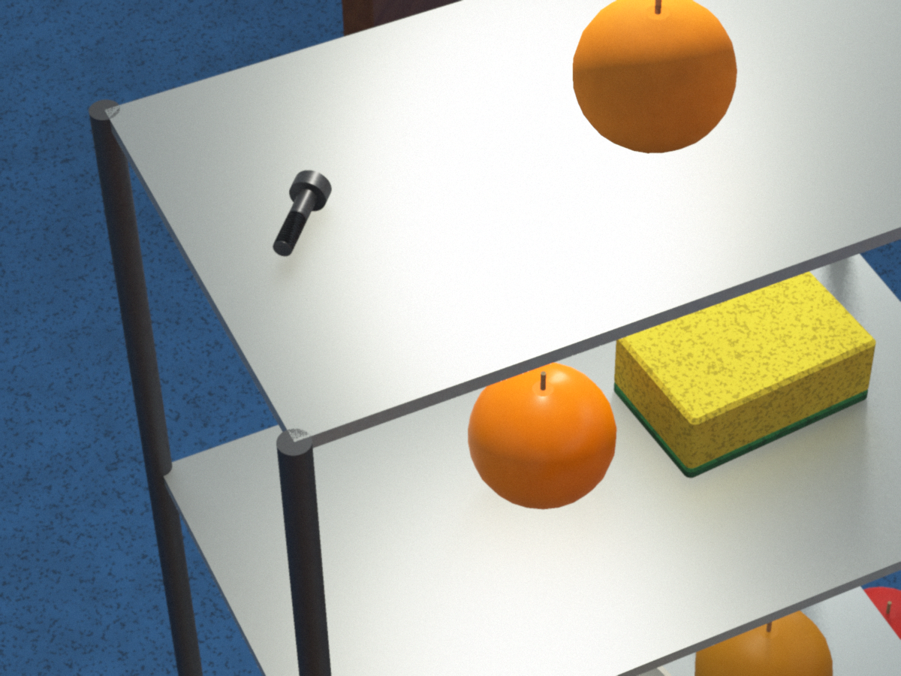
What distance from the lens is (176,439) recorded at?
116.45 inches

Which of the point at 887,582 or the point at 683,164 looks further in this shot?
the point at 887,582

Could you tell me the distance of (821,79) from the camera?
39.35 inches

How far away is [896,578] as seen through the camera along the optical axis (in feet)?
9.166

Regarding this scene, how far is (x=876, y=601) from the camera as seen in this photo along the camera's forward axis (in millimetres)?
1570

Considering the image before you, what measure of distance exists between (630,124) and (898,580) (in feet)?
6.371

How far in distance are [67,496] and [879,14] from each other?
200.1 cm

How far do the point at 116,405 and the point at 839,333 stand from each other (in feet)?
6.376

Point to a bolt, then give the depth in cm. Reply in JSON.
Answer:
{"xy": [305, 201], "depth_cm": 93.6}

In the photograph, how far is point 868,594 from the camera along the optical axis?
157.9cm

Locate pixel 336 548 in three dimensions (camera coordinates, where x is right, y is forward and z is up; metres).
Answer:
(-0.052, 1.116, -0.097)

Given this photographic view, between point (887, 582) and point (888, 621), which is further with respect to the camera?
point (887, 582)

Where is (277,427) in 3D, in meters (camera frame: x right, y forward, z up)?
(-0.083, 1.168, -0.043)

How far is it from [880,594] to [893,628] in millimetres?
29

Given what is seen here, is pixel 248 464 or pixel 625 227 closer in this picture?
pixel 625 227

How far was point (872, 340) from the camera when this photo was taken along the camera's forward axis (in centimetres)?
114.7

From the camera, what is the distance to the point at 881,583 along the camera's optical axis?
2.789 m

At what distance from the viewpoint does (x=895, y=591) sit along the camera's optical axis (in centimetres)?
158.2
